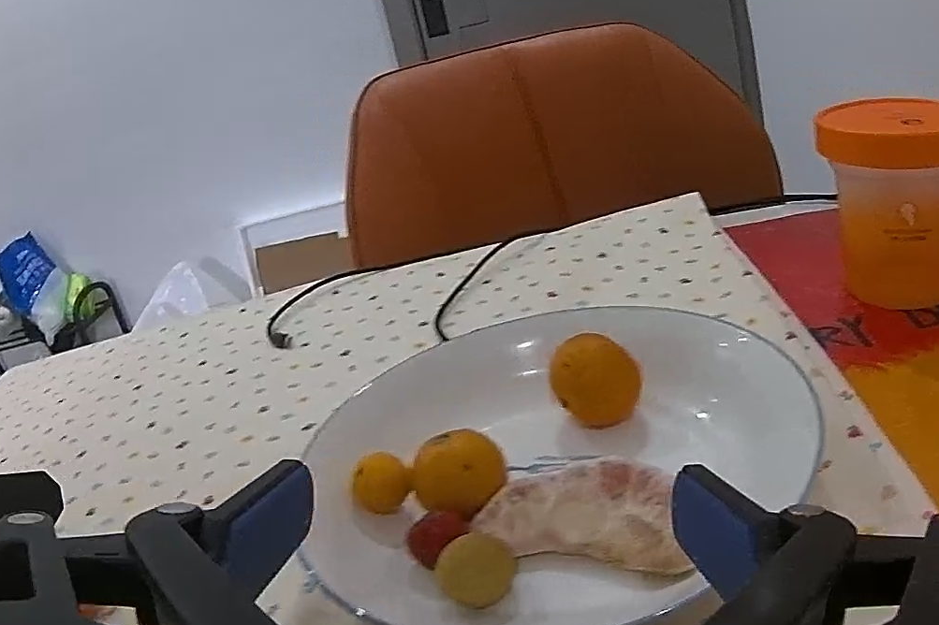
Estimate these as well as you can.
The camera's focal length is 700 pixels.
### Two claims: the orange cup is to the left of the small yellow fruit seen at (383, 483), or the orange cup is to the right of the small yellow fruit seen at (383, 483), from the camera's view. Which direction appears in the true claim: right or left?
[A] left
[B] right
[B] right

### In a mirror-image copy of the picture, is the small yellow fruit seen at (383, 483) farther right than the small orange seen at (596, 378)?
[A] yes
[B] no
[A] yes

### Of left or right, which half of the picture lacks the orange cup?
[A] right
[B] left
[B] left

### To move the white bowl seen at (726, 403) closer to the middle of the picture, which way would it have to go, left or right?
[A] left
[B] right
[A] left

